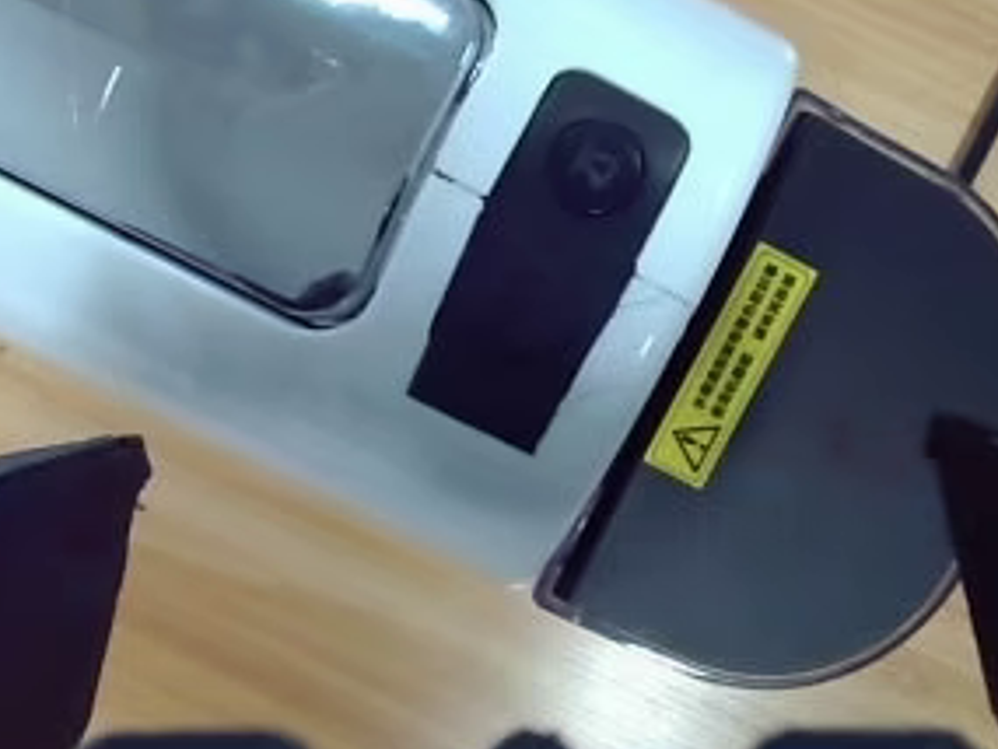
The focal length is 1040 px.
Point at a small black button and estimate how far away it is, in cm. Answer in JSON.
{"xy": [593, 159], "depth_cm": 13.4}
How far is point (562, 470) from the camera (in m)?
0.143
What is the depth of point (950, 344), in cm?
18.9
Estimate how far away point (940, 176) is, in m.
0.186
